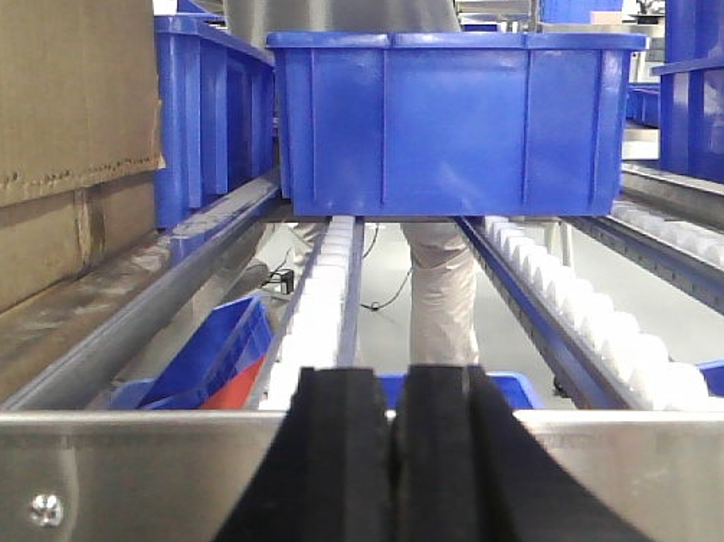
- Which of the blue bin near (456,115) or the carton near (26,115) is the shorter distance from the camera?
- The carton
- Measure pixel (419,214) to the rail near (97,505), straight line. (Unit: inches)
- 21.2 inches
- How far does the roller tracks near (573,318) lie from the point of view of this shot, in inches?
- 15.6 inches
